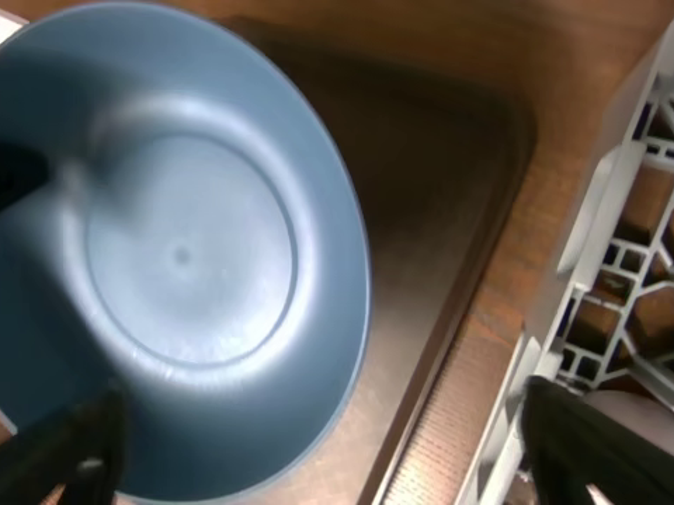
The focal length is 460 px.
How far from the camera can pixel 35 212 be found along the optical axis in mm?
225

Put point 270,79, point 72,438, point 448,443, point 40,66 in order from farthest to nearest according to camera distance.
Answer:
point 448,443
point 40,66
point 270,79
point 72,438

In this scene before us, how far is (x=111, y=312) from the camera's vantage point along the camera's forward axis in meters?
0.23

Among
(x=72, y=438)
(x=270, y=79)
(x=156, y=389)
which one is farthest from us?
(x=156, y=389)

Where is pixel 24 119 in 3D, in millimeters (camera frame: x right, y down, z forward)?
(-143, -61, 203)

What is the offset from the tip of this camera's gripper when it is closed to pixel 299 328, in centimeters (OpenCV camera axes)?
(-1.4, -0.2, 9.7)

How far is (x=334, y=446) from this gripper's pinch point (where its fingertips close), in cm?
26.5

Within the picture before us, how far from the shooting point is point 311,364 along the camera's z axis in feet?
0.60

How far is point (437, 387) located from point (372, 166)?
16.2cm

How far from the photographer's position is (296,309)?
19.3cm

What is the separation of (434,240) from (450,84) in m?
0.11

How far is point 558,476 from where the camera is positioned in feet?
0.28

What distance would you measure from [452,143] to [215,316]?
197 millimetres

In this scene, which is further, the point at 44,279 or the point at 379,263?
the point at 379,263

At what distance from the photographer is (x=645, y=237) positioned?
26.8 cm

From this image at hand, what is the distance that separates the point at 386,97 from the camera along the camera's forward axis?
12.94 inches

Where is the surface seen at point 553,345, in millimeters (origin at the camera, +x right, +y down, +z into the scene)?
(97, 42, 205)

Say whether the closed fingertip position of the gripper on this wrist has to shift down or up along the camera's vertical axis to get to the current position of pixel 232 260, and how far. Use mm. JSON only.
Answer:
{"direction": "up", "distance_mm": 31}

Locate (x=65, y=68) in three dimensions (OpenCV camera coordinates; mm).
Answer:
(-118, -80, 193)

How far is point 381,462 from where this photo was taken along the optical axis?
1.055 feet

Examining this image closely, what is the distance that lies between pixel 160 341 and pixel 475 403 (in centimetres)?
20.3

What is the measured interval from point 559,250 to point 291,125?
0.17 meters

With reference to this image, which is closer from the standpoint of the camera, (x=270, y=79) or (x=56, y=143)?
(x=270, y=79)

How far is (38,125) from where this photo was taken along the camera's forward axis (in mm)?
208

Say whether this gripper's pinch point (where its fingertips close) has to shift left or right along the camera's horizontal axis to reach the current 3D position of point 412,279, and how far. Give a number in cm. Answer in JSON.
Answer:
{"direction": "right", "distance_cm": 5.4}

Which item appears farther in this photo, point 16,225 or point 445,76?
point 445,76

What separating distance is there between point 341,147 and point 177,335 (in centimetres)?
18.7
